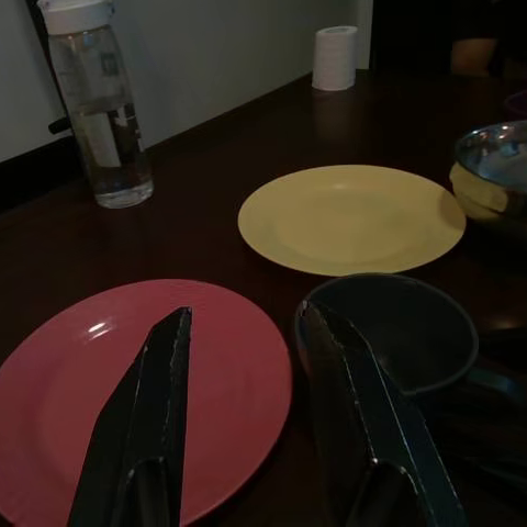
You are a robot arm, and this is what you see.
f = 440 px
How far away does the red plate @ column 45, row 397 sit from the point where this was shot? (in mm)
294
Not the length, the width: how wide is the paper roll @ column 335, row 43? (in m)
0.069
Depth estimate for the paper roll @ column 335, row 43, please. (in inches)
29.4
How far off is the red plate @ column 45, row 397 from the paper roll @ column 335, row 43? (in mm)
719
